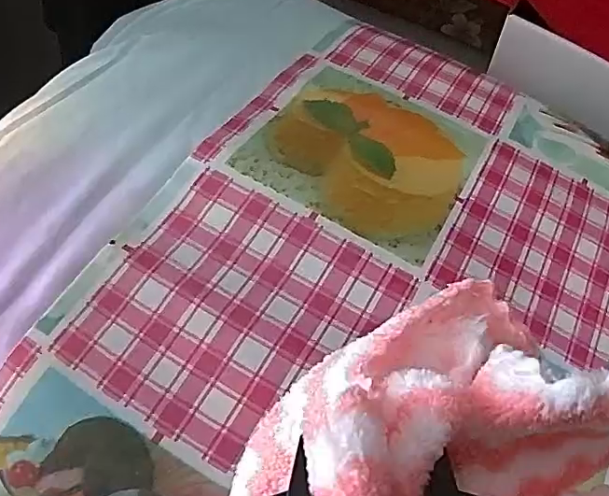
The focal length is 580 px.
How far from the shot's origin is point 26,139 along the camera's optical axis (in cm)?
30.1

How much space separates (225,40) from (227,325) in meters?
0.214

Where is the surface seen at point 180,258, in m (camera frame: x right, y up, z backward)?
(-0.058, -0.004, -0.264)

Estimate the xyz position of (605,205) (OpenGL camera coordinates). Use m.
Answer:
(0.182, 0.030, -0.315)

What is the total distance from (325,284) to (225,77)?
15.9cm

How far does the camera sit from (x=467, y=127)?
34.0cm

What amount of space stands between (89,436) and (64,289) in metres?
0.071

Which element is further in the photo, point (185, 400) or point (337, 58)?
point (337, 58)

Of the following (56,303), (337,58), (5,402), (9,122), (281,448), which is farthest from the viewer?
(337,58)

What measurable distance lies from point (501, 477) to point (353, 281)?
0.165m

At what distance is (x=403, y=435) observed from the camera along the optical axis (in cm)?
9.5

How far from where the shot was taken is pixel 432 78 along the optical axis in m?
0.365

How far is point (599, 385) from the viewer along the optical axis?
0.310 feet

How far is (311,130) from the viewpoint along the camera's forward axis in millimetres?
322

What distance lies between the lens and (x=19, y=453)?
19.9 centimetres

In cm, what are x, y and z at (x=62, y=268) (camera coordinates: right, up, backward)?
(-11.4, -0.8, -25.3)

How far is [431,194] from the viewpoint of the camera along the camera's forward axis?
305 millimetres

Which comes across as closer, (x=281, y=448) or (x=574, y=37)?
(x=281, y=448)

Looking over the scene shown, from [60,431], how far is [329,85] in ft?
0.822

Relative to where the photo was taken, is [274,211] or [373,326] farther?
[274,211]

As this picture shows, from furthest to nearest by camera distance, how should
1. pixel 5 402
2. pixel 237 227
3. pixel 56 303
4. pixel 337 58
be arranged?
pixel 337 58 > pixel 237 227 > pixel 56 303 > pixel 5 402

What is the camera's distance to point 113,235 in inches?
10.53

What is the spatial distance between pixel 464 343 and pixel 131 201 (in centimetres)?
20.5
